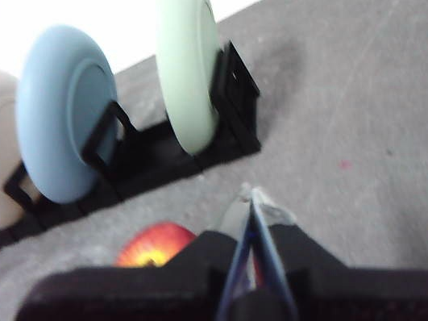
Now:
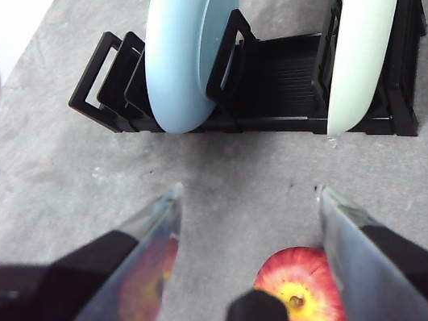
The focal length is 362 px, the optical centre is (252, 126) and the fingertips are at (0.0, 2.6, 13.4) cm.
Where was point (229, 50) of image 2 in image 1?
[107, 128]
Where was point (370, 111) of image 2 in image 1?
[218, 136]
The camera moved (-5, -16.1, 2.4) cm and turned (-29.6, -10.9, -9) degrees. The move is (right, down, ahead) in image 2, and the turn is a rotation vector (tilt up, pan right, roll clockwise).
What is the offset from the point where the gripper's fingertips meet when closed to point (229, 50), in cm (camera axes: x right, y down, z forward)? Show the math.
Match in image 1: (107, 128)
Lens distortion: small
With the camera's turn undone = (107, 128) rotated by (29.6, 10.9, 9) degrees = (185, -92)
Shift in y = -92 - 50 = -142 px
Pixels from centre = -92 - 126 = -218 px
Depth = (focal length * move down - pixels from centre * move ahead) / shift = (362 * (-16.1) - (-218) * 2.4) / (-142) = (-5828.2 - (-523.2)) / (-142) = -5305 / (-142) = 37.4 cm
Right of the camera = (x - centre x) * depth / focal length = (229 - 252) * 37.4 / 362 = -2.4 cm
Down from the camera = (y - centre y) * depth / focal length = (50 - 126) * 37.4 / 362 = -7.9 cm
Offset = (right, down, depth) - fingertips = (-2.4, -7.9, 37.4) - (0.0, 2.6, 13.4) = (-2.4, -10.5, 24.0) cm
Between the fingers? no
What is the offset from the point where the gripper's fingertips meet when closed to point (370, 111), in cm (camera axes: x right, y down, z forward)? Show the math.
Match in image 1: (218, 136)
Lens distortion: small
With the camera's turn undone = (218, 136) rotated by (29.6, 10.9, 9) degrees = (304, -67)
Shift in y = -67 - 111 = -178 px
Pixels from centre = -67 - 126 = -193 px
Depth = (focal length * move down - pixels from centre * move ahead) / shift = (362 * (-16.1) - (-193) * 2.4) / (-178) = (-5828.2 - (-463.2)) / (-178) = -5365 / (-178) = 30.1 cm
Right of the camera = (x - centre x) * depth / focal length = (370 - 252) * 30.1 / 362 = 9.8 cm
Down from the camera = (y - centre y) * depth / focal length = (111 - 126) * 30.1 / 362 = -1.2 cm
Offset = (right, down, depth) - fingertips = (9.8, -1.2, 30.1) - (0.0, 2.6, 13.4) = (9.8, -3.8, 16.7) cm
Between the fingers? no
